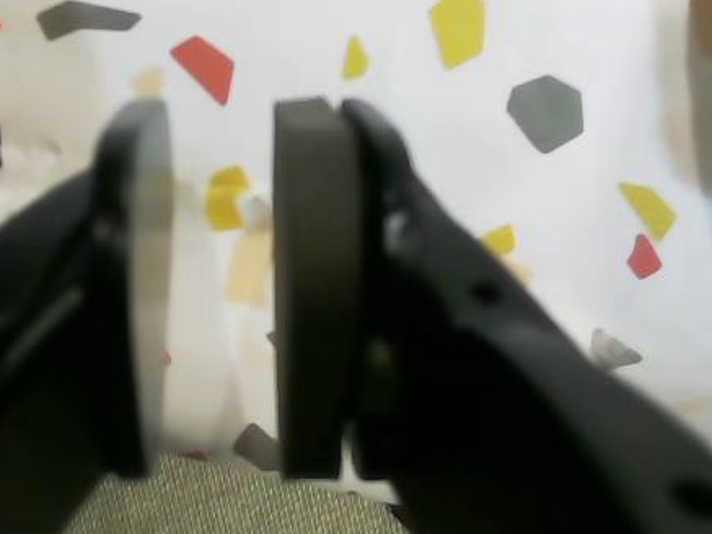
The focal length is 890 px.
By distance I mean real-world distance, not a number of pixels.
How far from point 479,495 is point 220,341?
0.095m

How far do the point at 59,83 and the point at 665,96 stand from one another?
115mm

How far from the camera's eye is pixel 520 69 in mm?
169

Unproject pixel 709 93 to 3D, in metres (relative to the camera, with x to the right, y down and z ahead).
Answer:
(0.064, -0.032, 0.171)

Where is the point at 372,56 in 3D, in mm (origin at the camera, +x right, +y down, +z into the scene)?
(3, -40, 168)

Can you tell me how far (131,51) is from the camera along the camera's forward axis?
165 millimetres

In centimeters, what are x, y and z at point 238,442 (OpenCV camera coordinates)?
(-2.2, 3.2, 16.6)

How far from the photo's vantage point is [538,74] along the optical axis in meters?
0.170

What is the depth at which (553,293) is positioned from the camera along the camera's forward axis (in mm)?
176

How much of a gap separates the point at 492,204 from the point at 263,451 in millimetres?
64

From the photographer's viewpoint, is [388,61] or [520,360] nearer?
[520,360]

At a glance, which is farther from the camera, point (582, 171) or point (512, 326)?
point (582, 171)

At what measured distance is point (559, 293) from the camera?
0.176m

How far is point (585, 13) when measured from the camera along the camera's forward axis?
168 mm

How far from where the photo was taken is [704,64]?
0.170 meters

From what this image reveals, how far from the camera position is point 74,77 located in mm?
165

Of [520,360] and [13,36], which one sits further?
[13,36]

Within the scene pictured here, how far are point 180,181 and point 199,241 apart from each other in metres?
0.012

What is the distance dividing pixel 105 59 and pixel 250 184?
0.123ft

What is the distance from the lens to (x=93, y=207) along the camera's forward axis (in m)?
0.095

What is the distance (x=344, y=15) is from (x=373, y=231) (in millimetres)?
83
